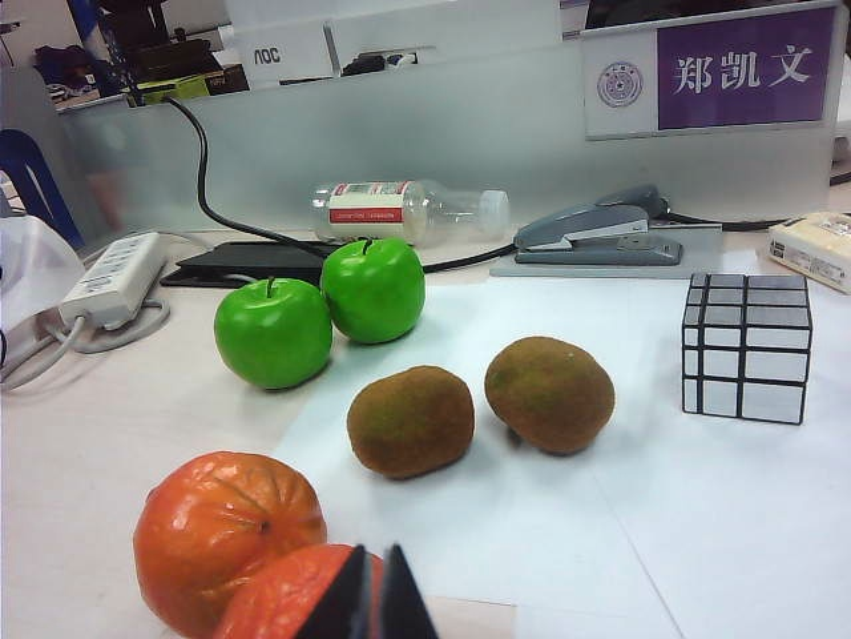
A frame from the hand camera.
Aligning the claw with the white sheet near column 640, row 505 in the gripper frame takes 0.10 metres right and 0.14 metres down.
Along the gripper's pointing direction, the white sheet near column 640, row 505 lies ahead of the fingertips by 0.14 metres.
